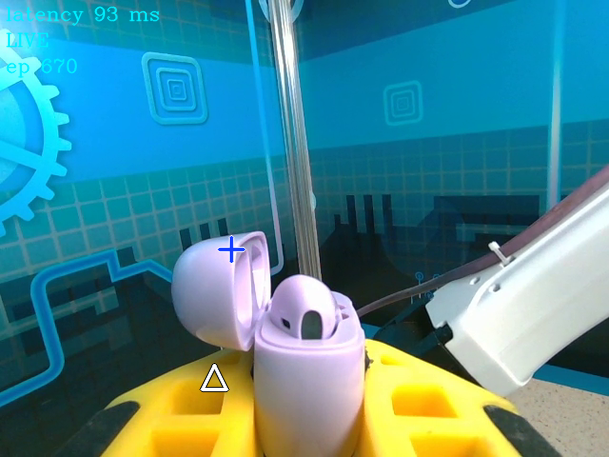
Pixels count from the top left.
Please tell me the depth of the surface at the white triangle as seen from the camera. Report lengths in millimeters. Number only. 69
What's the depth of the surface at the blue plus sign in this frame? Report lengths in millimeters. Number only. 69
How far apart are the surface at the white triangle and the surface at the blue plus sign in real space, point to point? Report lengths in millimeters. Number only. 24
